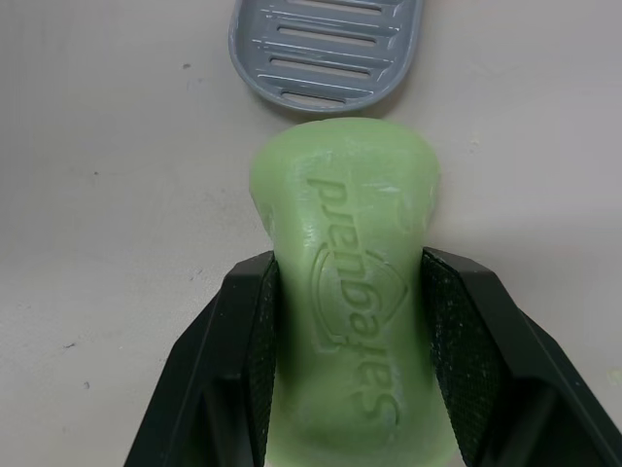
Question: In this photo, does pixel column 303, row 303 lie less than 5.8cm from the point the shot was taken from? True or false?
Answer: false

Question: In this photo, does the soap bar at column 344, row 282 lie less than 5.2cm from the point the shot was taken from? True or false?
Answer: false

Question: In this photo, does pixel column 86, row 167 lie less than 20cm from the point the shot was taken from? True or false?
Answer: true

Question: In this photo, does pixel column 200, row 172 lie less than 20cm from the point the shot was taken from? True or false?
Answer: true

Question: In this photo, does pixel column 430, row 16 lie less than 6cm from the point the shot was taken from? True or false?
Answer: false

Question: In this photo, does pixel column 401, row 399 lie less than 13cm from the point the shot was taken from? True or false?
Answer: true

